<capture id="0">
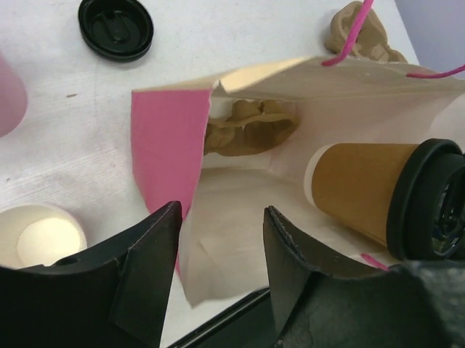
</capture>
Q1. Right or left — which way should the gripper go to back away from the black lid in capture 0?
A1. right

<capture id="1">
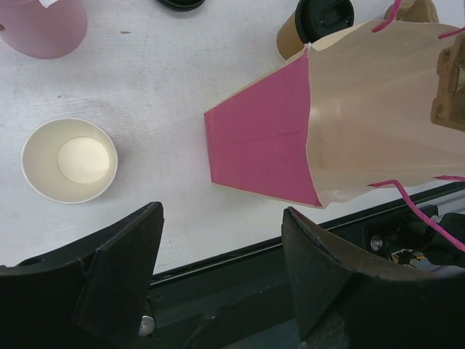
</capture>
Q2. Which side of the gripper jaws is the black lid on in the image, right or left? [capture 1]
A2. right

